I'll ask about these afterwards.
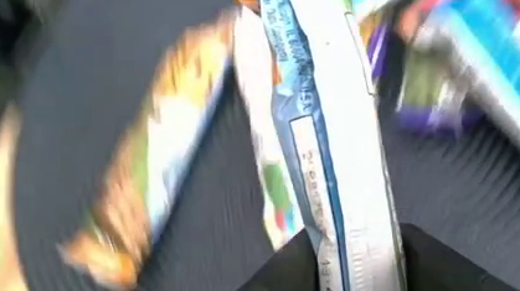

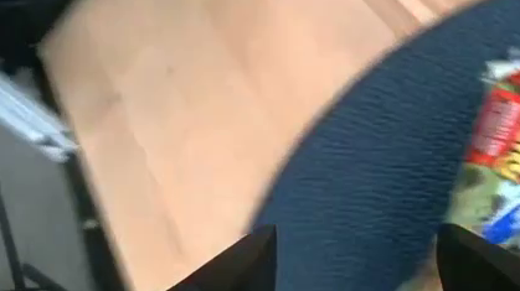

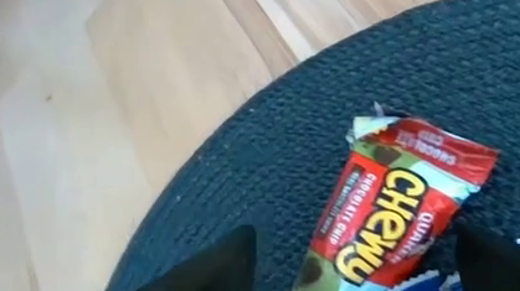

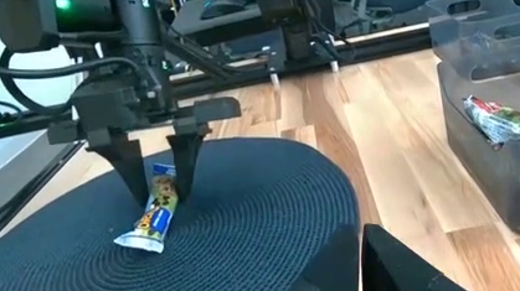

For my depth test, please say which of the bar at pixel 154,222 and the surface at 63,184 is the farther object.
surface at 63,184
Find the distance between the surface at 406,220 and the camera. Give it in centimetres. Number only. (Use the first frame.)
16.5
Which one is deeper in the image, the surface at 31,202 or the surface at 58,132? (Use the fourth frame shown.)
surface at 31,202
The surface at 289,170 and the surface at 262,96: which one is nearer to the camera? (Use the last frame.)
surface at 289,170
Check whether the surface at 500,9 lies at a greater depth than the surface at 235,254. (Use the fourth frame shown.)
Yep
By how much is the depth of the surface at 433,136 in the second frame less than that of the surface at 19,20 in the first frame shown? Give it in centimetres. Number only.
9.7
